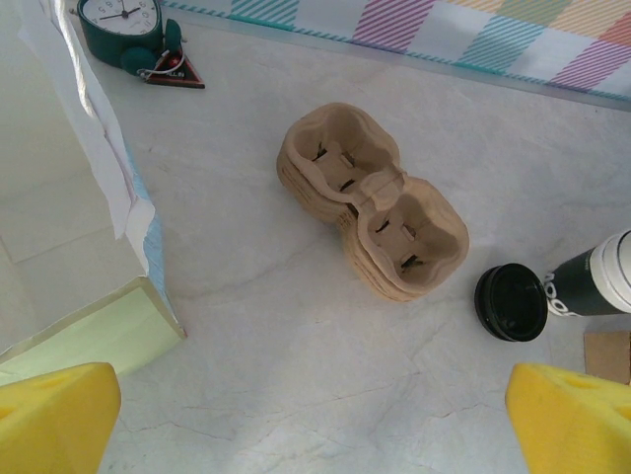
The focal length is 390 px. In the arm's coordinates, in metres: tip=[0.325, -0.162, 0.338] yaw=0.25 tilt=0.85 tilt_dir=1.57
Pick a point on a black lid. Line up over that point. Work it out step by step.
Black lid: at (511, 303)
Spot straight below the gripper: (224, 383)
Offset right in the picture ~ 0.329 m
Offset up in the picture ~ 0.086 m
Picture right, in the arm's axes = (cos(yaw), sin(yaw)) = (cos(0.25), sin(0.25)) = (0.969, 0.247)
Picture up, in the arm's axes = (-sin(yaw), cos(yaw)) = (-0.247, 0.969)
Move = offset right * picture right + offset up * picture up = 0.329 * (0.969, 0.247) + 0.086 * (-0.247, 0.969) = (0.298, 0.165) m
Target = tip + move = (0.325, -0.162) + (0.298, 0.165) = (0.623, 0.003) m
Distance to move = sqrt(0.298**2 + 0.165**2) = 0.341 m
Lined up already (within 0.02 m)? 0.341 >= 0.02, so no
